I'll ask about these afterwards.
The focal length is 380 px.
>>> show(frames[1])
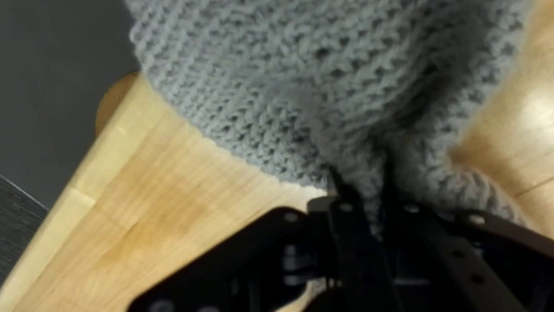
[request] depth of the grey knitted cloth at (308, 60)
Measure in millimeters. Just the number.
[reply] 142
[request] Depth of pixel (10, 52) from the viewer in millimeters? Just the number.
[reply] 1504
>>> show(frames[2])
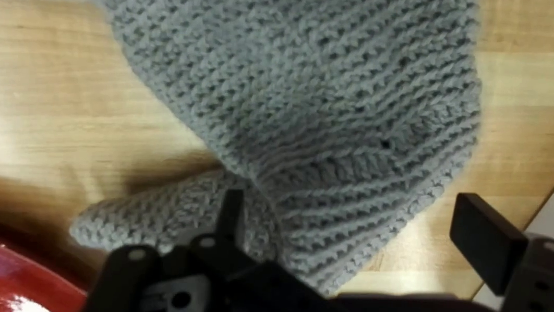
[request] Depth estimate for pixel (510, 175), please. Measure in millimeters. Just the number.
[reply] 206
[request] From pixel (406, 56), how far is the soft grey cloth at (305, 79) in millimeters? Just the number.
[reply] 44
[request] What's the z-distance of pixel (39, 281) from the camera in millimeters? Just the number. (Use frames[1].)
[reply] 321
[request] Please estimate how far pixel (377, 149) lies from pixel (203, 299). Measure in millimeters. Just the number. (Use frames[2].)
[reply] 89
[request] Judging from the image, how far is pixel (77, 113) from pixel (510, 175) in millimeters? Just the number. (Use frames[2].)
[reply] 226
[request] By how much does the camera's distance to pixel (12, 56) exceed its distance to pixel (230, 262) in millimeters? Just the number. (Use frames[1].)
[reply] 1419
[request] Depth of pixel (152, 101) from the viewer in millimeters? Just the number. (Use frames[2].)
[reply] 184
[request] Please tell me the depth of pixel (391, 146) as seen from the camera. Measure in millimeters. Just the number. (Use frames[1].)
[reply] 148
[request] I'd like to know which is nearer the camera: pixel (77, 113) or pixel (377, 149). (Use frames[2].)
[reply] pixel (377, 149)
